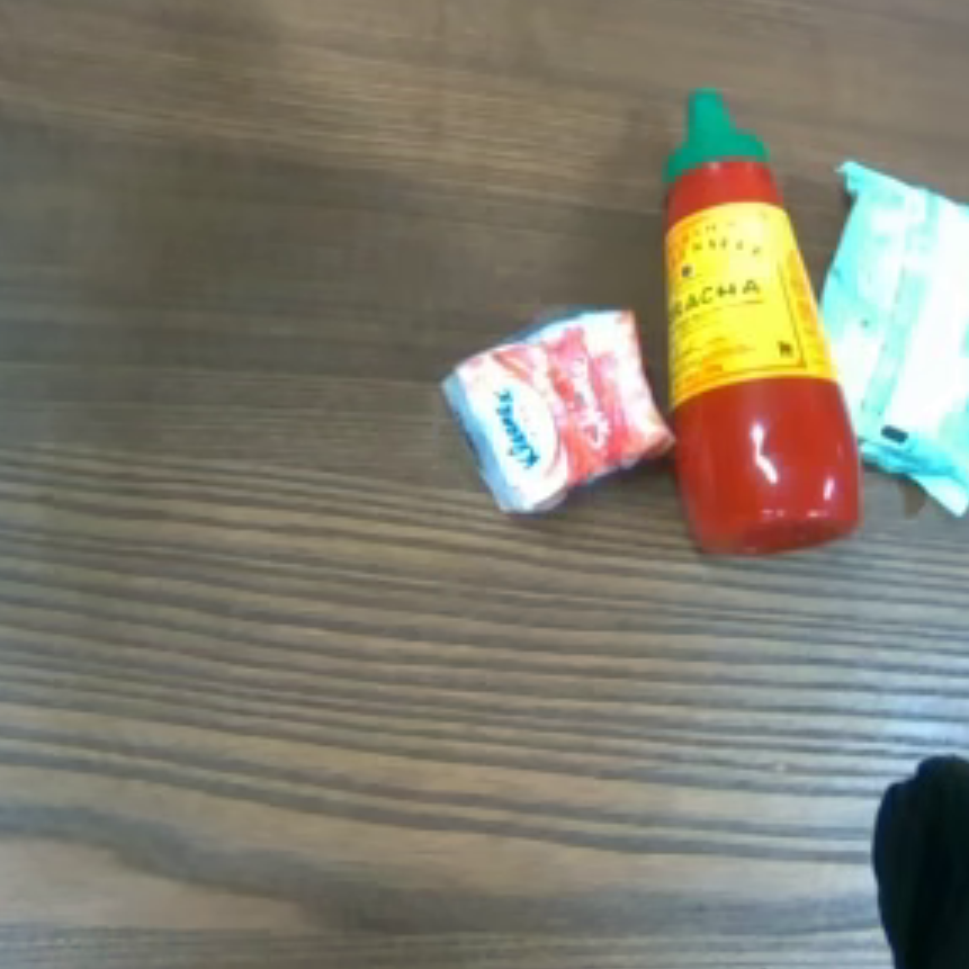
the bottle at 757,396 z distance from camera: 36 cm
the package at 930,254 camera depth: 42 cm
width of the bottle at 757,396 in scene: 5 cm
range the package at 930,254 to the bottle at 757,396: 11 cm
